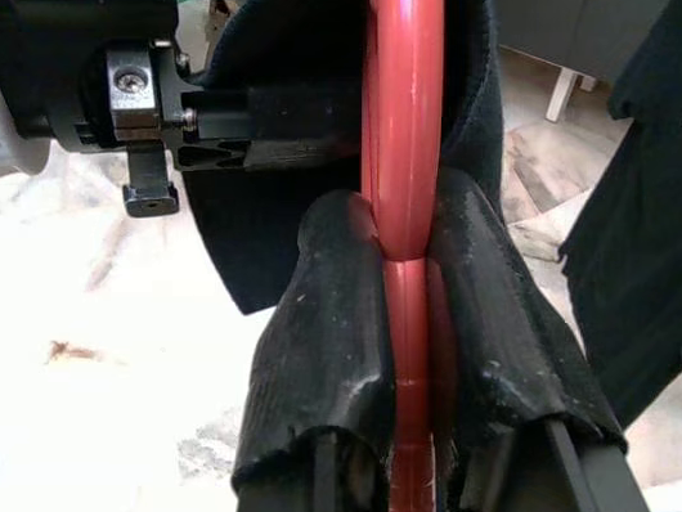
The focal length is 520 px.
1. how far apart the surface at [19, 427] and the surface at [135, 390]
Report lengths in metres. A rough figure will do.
roughly 0.18 metres
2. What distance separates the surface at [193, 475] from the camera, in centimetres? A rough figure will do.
roughly 79 centimetres
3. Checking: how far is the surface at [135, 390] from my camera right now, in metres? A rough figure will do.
roughly 0.86 metres
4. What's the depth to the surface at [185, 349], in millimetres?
roughly 889 millimetres
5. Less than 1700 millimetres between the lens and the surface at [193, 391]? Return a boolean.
true
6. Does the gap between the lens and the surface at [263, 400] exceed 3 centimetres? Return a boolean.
true
